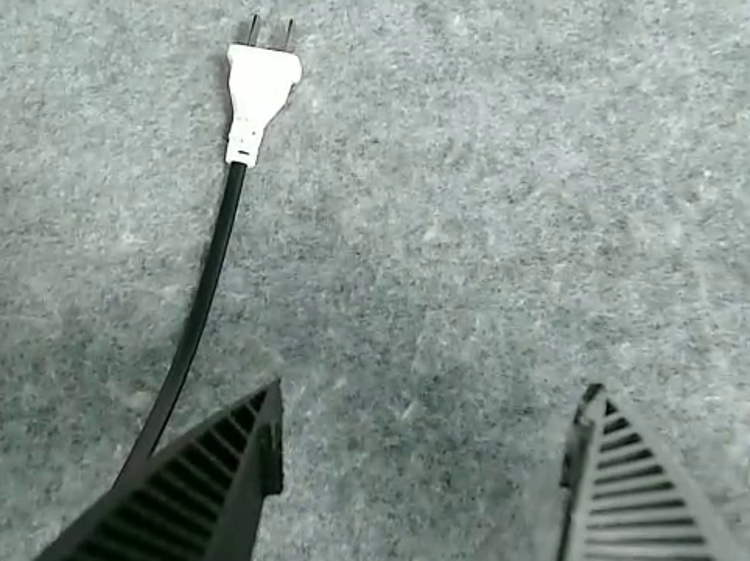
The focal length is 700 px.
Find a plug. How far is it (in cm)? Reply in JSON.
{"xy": [265, 75], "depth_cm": 23.0}
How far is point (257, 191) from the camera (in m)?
0.229
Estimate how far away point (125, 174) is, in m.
0.234
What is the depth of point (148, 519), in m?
0.096
